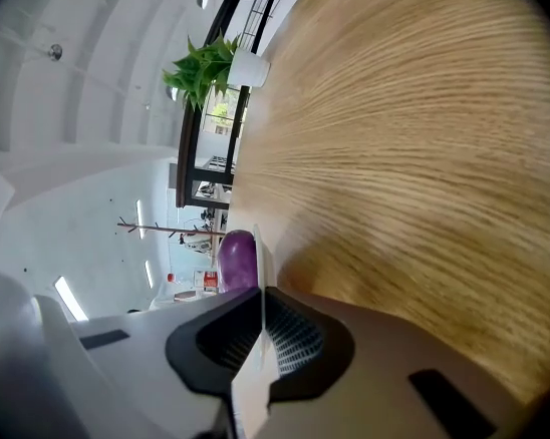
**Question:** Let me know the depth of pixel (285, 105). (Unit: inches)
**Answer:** Roughly 8.0 inches.

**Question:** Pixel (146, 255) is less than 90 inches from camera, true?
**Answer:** no

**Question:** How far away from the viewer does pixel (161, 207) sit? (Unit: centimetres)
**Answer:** Roughly 448.3 centimetres.

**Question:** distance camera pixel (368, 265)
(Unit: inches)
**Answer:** Its depth is about 3.2 inches.

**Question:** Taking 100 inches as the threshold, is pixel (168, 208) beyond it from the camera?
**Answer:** yes

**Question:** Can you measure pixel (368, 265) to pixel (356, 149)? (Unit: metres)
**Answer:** My estimate is 0.076 metres.

